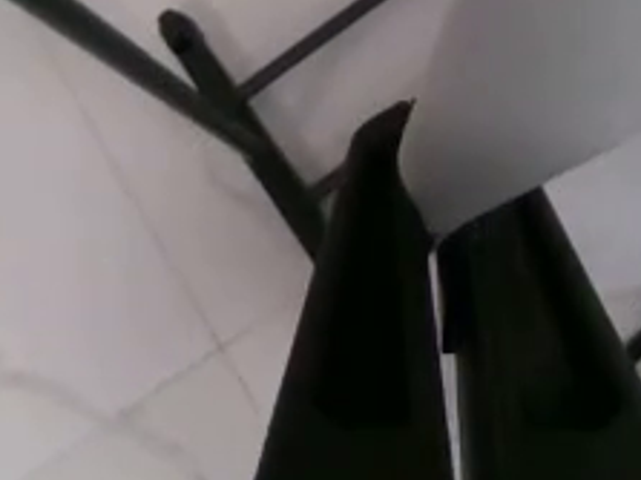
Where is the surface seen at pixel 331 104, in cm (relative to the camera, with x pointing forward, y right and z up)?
(101.9, 1.3, 14.9)

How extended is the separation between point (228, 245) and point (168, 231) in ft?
0.234

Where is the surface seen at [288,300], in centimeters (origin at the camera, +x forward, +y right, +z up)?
(99.5, -3.2, -6.1)

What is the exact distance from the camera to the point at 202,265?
3.369 ft

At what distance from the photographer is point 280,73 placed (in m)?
1.032

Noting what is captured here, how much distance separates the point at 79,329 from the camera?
104.5cm

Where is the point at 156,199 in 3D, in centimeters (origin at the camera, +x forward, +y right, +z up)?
(104.7, -18.1, 4.6)

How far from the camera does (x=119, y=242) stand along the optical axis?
104.9 cm

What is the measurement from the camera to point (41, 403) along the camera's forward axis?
1.041 meters

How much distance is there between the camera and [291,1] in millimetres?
1043

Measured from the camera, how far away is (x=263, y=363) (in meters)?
0.994

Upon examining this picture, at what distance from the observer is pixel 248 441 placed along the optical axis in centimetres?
98.3

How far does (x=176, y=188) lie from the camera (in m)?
1.044
